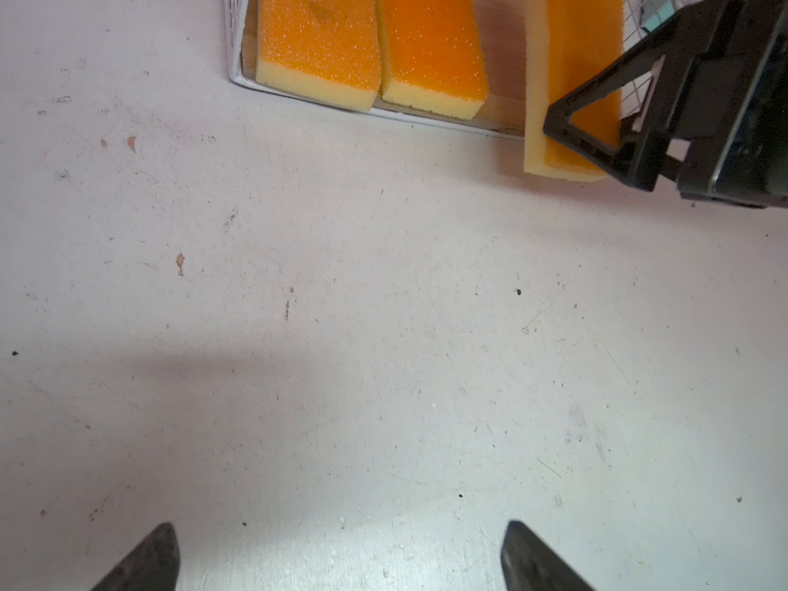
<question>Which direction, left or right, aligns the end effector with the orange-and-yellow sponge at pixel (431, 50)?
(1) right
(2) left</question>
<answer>(1)</answer>
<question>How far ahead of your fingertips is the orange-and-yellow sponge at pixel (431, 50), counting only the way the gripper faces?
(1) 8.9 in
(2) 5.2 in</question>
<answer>(1)</answer>
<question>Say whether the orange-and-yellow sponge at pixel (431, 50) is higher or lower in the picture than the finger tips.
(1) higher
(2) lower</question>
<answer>(1)</answer>
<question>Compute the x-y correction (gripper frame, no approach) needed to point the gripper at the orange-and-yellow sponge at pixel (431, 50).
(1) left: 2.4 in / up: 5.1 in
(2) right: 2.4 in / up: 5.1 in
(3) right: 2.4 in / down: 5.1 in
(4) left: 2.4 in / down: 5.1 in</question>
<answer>(2)</answer>
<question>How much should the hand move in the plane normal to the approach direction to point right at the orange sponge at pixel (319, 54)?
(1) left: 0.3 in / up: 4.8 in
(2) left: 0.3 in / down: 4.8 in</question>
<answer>(1)</answer>
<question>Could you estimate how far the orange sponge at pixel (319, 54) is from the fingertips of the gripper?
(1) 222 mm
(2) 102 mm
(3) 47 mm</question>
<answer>(1)</answer>
